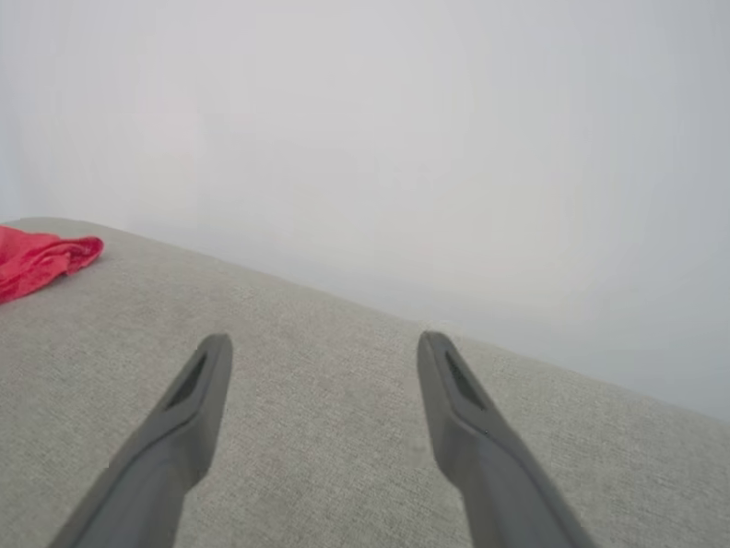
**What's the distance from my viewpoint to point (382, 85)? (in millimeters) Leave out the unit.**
418

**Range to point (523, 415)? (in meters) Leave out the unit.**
0.281

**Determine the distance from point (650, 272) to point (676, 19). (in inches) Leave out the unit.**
7.4

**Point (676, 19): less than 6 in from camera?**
No

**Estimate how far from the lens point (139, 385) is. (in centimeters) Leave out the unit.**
26.6

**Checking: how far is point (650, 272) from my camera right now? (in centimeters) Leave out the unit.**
40.0

